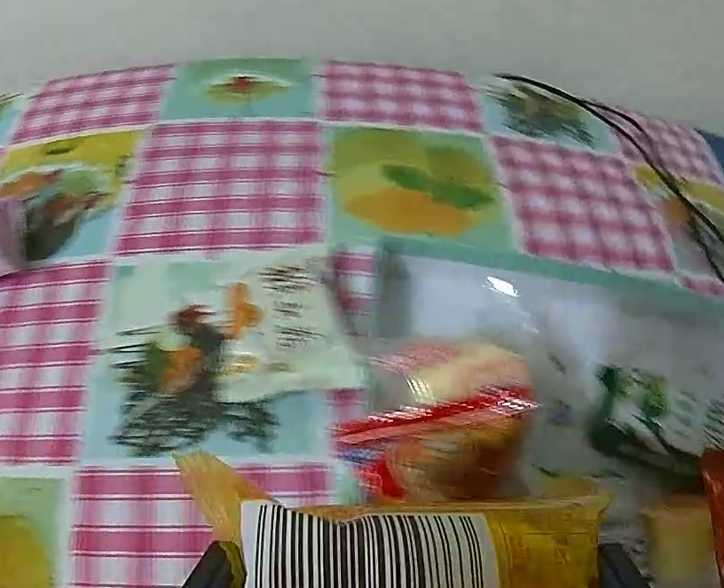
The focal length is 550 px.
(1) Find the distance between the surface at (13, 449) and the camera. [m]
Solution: 0.222 metres.
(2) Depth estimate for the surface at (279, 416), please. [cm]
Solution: 24.7 centimetres.
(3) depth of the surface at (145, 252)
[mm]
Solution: 298 millimetres.
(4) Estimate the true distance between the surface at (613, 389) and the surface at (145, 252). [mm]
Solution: 264 millimetres.
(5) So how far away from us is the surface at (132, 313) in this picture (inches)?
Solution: 10.8 inches.
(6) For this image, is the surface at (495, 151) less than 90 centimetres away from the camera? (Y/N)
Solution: Y.
